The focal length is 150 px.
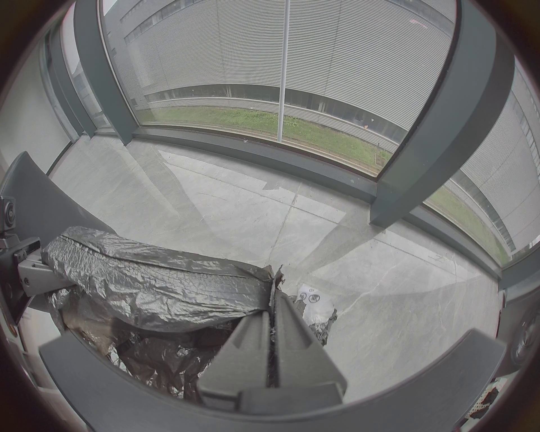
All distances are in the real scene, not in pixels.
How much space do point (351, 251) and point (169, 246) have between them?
21.54 inches

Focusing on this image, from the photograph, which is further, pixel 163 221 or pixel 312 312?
pixel 163 221

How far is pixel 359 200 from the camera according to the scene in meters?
0.468

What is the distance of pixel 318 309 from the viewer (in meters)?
0.255

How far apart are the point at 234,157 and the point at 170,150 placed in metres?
0.366

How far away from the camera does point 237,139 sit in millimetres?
565

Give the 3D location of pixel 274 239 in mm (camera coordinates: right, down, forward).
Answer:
(13, 66, 406)

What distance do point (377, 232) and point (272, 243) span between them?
1.156 feet

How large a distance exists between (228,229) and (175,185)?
302 mm

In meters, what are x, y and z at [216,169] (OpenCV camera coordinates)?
(-0.211, -0.182, 0.538)

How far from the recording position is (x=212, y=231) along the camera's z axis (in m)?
0.412

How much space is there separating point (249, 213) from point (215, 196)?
139 mm

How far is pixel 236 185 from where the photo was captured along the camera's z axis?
1.637ft

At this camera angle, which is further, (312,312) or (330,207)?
(330,207)

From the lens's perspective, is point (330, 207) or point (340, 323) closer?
point (340, 323)

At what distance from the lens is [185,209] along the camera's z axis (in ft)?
1.465

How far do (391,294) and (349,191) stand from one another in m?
0.357

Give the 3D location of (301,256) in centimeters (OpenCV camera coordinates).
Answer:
(8.6, 11.1, 38.2)

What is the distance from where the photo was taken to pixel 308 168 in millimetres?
480

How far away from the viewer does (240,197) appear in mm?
473

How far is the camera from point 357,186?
1.449ft
